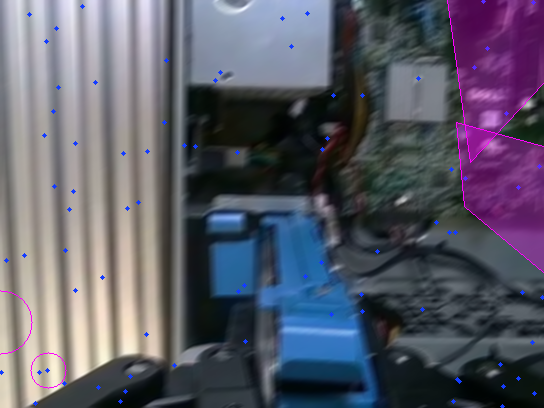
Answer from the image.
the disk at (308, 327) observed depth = 0.114 m
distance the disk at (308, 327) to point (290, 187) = 0.179 m
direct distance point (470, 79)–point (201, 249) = 0.250 m
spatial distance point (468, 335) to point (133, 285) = 0.252 m
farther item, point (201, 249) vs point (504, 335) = point (504, 335)
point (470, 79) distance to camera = 0.374 m
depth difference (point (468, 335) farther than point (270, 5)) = 0.108 m
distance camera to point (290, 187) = 0.289 m
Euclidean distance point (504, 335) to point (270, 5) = 0.250 m
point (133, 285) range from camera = 0.411 m
